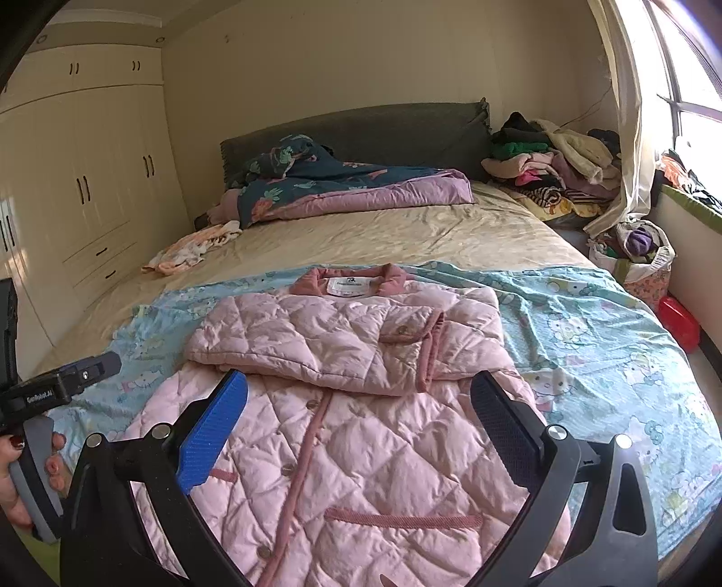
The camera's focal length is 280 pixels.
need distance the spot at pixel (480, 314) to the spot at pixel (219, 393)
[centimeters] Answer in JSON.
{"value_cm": 39}
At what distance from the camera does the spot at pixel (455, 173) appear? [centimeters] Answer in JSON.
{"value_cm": 124}
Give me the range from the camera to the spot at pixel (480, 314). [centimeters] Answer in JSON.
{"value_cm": 39}
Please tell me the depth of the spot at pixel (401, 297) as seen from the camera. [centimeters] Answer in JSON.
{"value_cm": 47}
